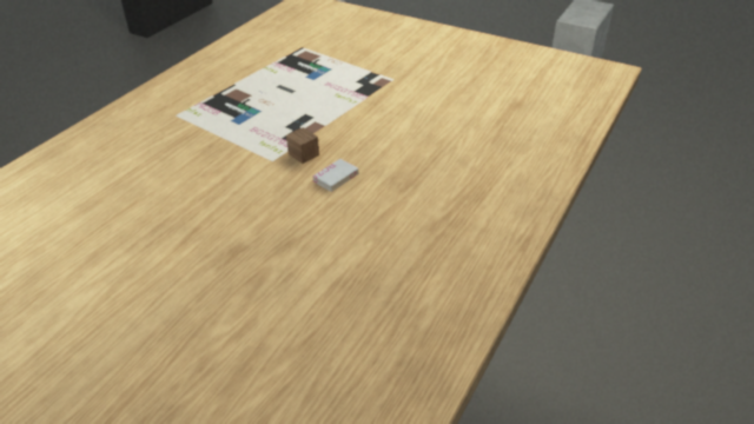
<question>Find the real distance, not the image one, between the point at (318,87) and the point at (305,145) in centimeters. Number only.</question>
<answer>21.5</answer>
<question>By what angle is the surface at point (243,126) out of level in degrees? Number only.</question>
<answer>0</answer>
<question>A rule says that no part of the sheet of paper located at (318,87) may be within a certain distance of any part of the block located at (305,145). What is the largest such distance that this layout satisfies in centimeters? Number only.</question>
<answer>0.5</answer>
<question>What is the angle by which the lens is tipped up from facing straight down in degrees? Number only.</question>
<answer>50</answer>
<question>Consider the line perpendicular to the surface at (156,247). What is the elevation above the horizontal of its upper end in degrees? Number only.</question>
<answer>90</answer>
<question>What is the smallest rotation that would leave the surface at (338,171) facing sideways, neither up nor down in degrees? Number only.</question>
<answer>89</answer>
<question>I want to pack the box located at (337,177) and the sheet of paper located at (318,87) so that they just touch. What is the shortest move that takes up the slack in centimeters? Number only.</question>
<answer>7.9</answer>
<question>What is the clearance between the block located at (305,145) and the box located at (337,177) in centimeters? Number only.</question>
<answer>3.8</answer>
